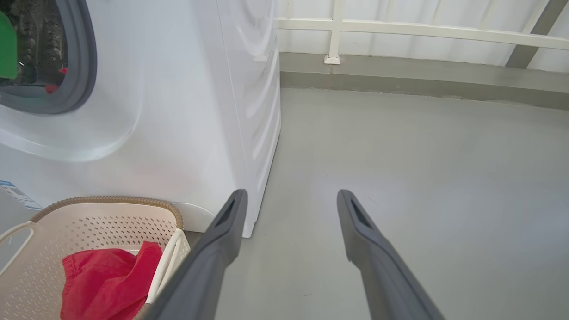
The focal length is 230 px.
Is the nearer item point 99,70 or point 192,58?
point 192,58

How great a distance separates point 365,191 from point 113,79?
53.7 cm

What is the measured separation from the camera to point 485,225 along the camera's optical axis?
49.6 cm

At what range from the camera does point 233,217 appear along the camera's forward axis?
83 millimetres

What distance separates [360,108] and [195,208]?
683 millimetres

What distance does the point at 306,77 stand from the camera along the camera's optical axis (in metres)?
0.941

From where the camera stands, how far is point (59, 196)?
0.444 m

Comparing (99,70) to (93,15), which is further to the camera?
(99,70)

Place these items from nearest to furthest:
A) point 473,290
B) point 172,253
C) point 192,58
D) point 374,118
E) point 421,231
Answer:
point 192,58, point 172,253, point 473,290, point 421,231, point 374,118

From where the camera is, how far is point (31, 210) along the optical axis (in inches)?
21.02

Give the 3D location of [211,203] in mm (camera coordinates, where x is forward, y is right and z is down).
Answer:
(377, -121, 73)

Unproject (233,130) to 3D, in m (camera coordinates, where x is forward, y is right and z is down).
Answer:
(0.298, -0.067, -0.038)

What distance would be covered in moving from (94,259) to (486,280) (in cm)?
70.6

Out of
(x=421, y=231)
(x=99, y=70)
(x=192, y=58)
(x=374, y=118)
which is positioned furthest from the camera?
(x=374, y=118)

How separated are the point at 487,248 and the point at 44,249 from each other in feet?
2.756

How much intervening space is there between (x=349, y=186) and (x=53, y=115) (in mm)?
583

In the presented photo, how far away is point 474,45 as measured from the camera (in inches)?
38.48

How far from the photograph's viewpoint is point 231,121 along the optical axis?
285 millimetres

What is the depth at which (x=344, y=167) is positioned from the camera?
2.078 ft

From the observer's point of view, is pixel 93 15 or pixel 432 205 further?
pixel 432 205

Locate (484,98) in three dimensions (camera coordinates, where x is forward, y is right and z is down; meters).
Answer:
(0.913, 0.820, -0.254)

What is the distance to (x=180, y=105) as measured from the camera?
0.249 m

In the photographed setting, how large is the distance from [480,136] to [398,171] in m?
0.358
